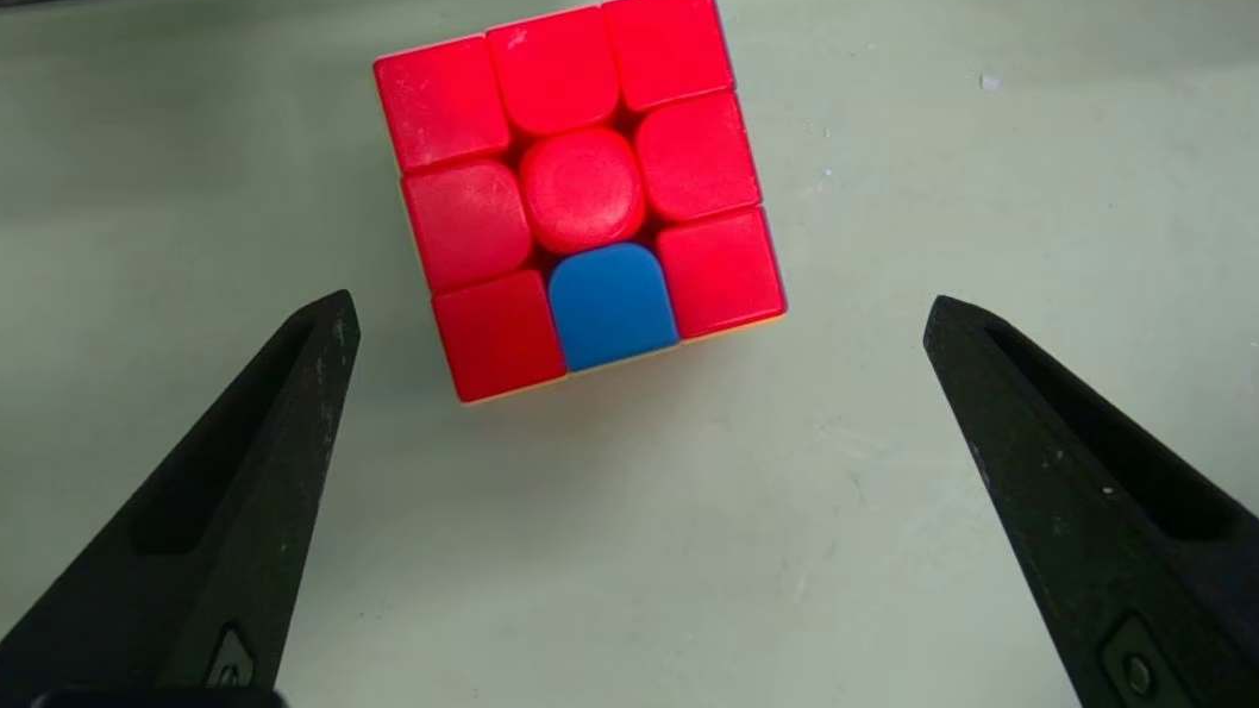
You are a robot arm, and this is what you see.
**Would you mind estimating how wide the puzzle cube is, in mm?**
55 millimeters.

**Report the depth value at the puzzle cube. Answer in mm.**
120 millimeters.

